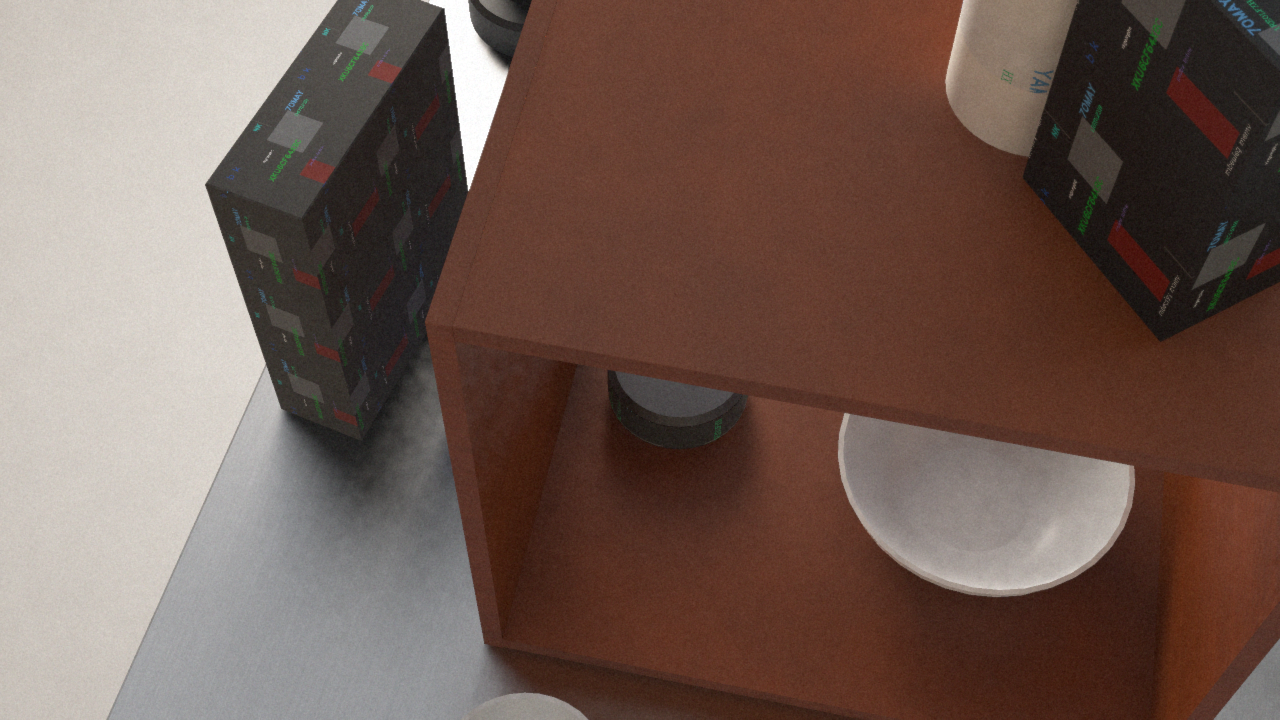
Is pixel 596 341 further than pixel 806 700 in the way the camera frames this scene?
No

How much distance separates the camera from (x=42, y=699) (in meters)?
1.581

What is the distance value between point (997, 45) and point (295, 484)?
0.521m

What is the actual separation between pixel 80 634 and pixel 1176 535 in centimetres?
106.9

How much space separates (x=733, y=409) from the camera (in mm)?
1008

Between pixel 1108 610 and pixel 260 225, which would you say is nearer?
pixel 260 225

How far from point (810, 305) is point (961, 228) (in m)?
0.076

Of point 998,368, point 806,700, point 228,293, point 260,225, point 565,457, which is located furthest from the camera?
point 228,293

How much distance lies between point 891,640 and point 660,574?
13.5 centimetres

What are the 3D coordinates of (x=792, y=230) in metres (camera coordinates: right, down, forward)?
(0.063, -0.054, 0.715)

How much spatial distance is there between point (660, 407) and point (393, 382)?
0.173 meters

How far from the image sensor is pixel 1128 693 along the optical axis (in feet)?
3.099

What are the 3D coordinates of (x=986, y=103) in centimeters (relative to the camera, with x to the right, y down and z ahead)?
(14.6, -10.8, 72.3)

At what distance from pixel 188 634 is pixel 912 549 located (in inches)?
16.28

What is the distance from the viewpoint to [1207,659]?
838 mm

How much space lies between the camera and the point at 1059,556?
96.7 centimetres

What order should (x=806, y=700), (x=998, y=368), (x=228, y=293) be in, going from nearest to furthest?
(x=998, y=368) → (x=806, y=700) → (x=228, y=293)

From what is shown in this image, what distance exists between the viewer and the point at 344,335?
0.954m

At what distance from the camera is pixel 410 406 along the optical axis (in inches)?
41.43

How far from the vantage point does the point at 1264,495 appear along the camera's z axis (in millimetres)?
789

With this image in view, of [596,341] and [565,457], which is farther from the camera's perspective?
[565,457]

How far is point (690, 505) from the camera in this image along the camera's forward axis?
1.005 metres

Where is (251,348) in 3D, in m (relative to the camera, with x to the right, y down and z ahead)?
(-0.404, -0.012, 1.785)
